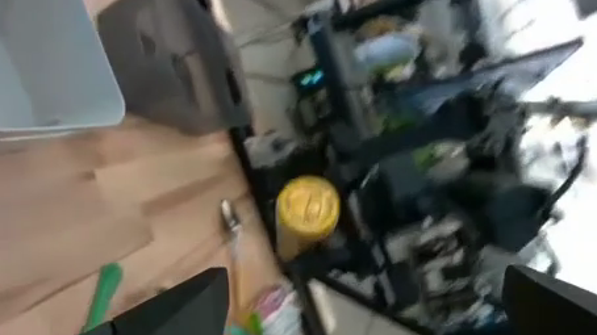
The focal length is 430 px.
Cropping away the half of the image without the part of the white bin at (8, 74), which half would be kept, left or right?
Options: left | right
Answer: left
Suppose the white bin at (8, 74) gets flicked horizontally so it leaves the picture as soon as possible. Does it go left or right?
Options: left | right
Answer: left
